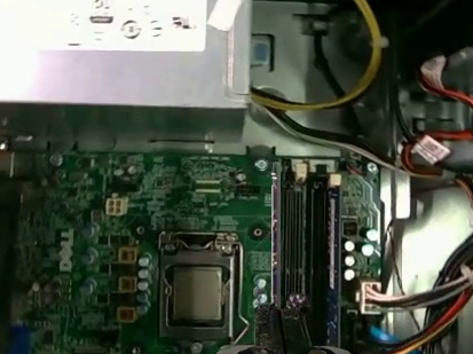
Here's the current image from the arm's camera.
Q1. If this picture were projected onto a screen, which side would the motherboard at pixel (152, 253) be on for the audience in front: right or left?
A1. left

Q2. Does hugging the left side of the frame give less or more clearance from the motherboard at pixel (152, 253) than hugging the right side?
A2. less

